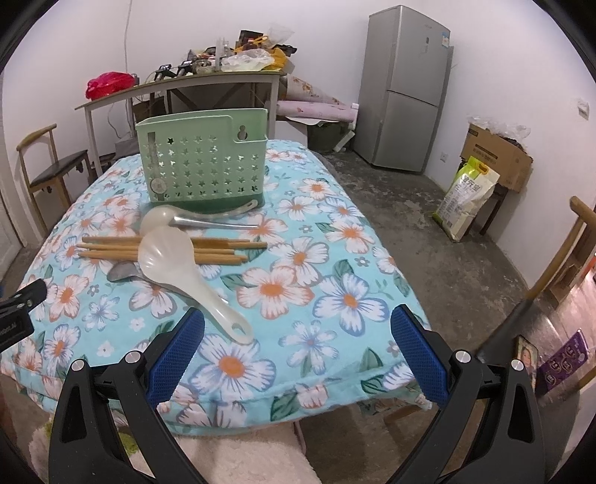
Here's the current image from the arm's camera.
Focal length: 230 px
Q: At which pixel can you see the green holder, and how far away, in metres?
A: 203,164, 0.269m
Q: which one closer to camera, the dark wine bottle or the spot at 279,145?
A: not in this picture
